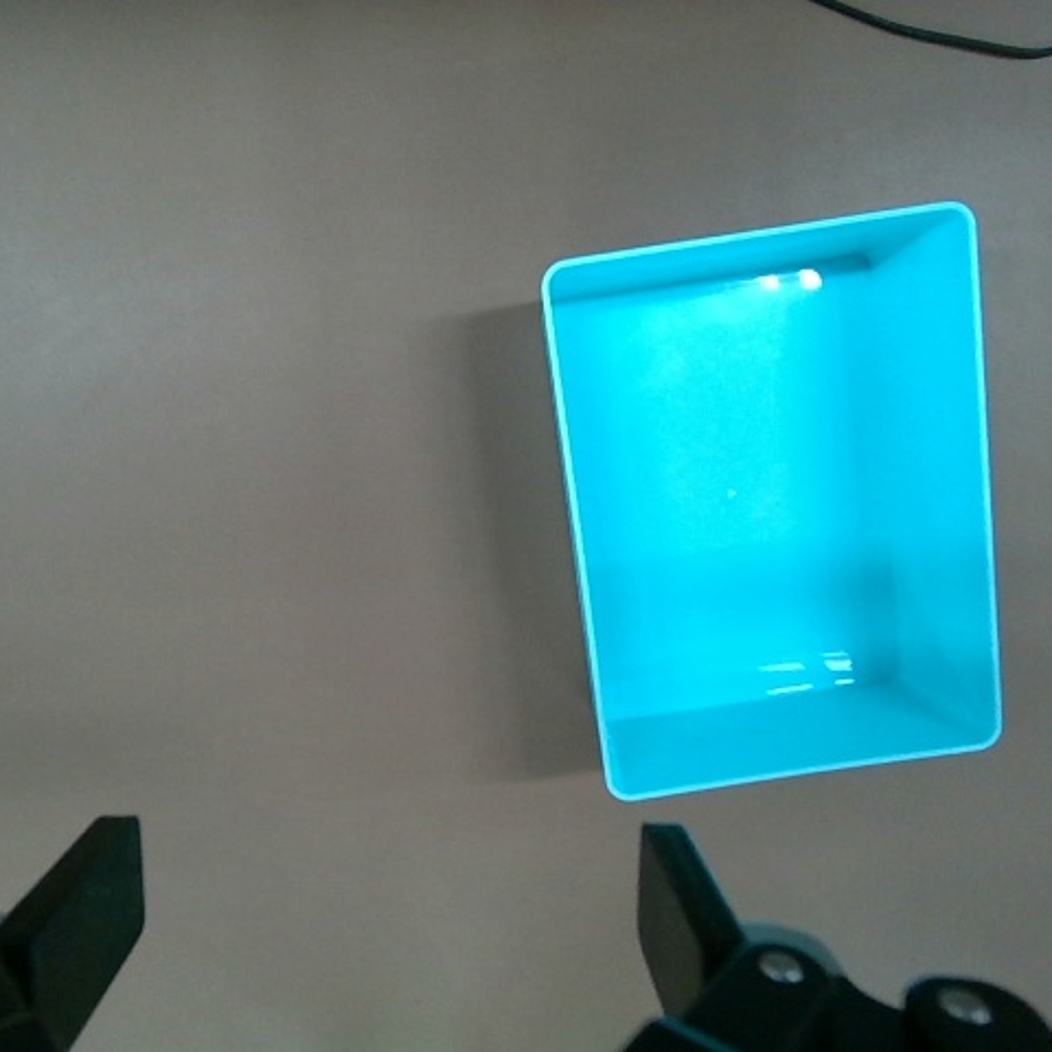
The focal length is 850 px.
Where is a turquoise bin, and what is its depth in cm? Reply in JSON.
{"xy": [772, 389], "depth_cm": 57.6}
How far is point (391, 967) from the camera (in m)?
0.642
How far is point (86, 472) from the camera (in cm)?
58.6
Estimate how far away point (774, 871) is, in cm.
62.9
